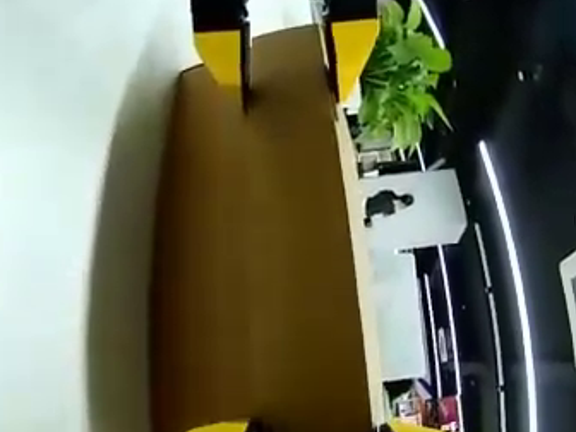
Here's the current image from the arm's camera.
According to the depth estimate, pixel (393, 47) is 0.66 m from the camera.
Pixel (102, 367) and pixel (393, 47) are 0.73 m apart.
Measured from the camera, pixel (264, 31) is 0.48 m away.
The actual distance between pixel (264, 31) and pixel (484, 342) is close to 5.03 m.
